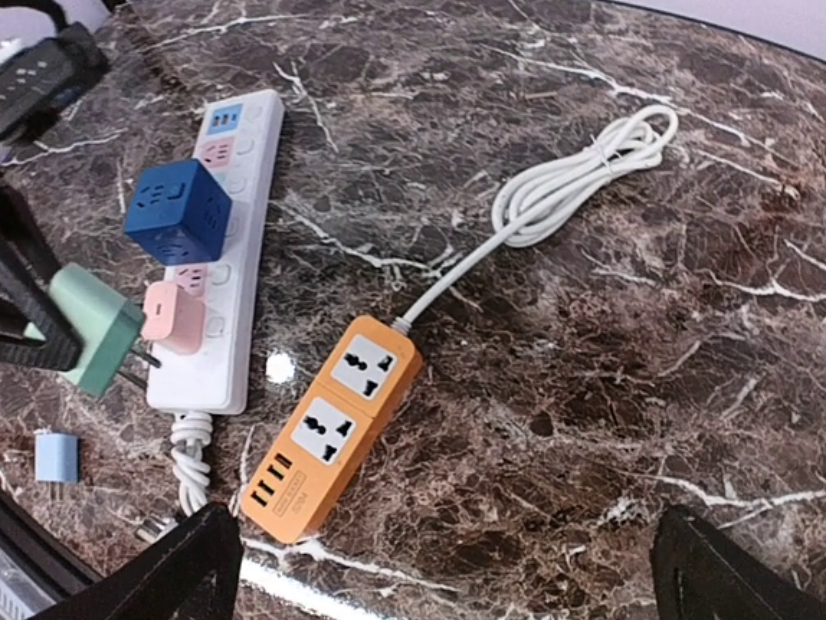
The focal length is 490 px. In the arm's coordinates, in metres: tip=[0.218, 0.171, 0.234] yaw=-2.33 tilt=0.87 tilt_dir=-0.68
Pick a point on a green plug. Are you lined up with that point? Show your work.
Green plug: pixel (94, 324)
Where the gripper would land if lowered straight down: (482, 508)
Offset right in the picture: about -0.146 m
Offset up in the picture: about 0.064 m
Picture right, in the arm's axes = (cos(yaw), sin(yaw)) = (cos(-2.33), sin(-2.33)) = (-0.688, -0.725)
Picture up, in the arm's axes = (-sin(yaw), cos(yaw)) = (0.725, -0.688)
Move = offset right * picture right + offset up * picture up = -0.146 * (-0.688, -0.725) + 0.064 * (0.725, -0.688) = (0.147, 0.062) m
Goal = tip + move = (0.218, 0.171) + (0.147, 0.062) = (0.365, 0.233) m
Length of the move = sqrt(0.147^2 + 0.062^2) = 0.160 m
Lined up (within 0.02 m)? 0.160 >= 0.02, so no
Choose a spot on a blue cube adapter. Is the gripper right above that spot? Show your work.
Blue cube adapter: pixel (176, 210)
Where the gripper would land if lowered straight down: (482, 508)
Offset right in the picture: about -0.204 m
Offset up in the picture: about 0.186 m
Picture right, in the arm's axes = (cos(yaw), sin(yaw)) = (cos(-2.33), sin(-2.33)) = (-0.688, -0.725)
Picture up, in the arm's axes = (-sin(yaw), cos(yaw)) = (0.725, -0.688)
Move = offset right * picture right + offset up * picture up = -0.204 * (-0.688, -0.725) + 0.186 * (0.725, -0.688) = (0.275, 0.020) m
Goal = tip + move = (0.218, 0.171) + (0.275, 0.020) = (0.493, 0.191) m
Length of the move = sqrt(0.275^2 + 0.020^2) = 0.276 m
Lined up (within 0.02 m)? 0.276 >= 0.02, so no
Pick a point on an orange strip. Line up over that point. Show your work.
Orange strip: pixel (334, 422)
Where the gripper would land if lowered straight down: (482, 508)
Offset right in the picture: about -0.092 m
Offset up in the picture: about 0.055 m
Picture right, in the arm's axes = (cos(yaw), sin(yaw)) = (cos(-2.33), sin(-2.33)) = (-0.688, -0.725)
Picture up, in the arm's axes = (-sin(yaw), cos(yaw)) = (0.725, -0.688)
Move = offset right * picture right + offset up * picture up = -0.092 * (-0.688, -0.725) + 0.055 * (0.725, -0.688) = (0.103, 0.029) m
Goal = tip + move = (0.218, 0.171) + (0.103, 0.029) = (0.321, 0.200) m
Length of the move = sqrt(0.103^2 + 0.029^2) = 0.107 m
Already lined up (within 0.02 m)? 0.107 >= 0.02, so no
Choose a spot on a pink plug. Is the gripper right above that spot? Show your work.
Pink plug: pixel (173, 314)
Where the gripper would land if lowered straight down: (482, 508)
Offset right in the picture: about -0.199 m
Offset up in the picture: about 0.116 m
Picture right, in the arm's axes = (cos(yaw), sin(yaw)) = (cos(-2.33), sin(-2.33)) = (-0.688, -0.725)
Picture up, in the arm's axes = (-sin(yaw), cos(yaw)) = (0.725, -0.688)
Move = offset right * picture right + offset up * picture up = -0.199 * (-0.688, -0.725) + 0.116 * (0.725, -0.688) = (0.221, 0.064) m
Goal = tip + move = (0.218, 0.171) + (0.221, 0.064) = (0.439, 0.235) m
Length of the move = sqrt(0.221^2 + 0.064^2) = 0.230 m
Lined up (within 0.02 m)? 0.230 >= 0.02, so no
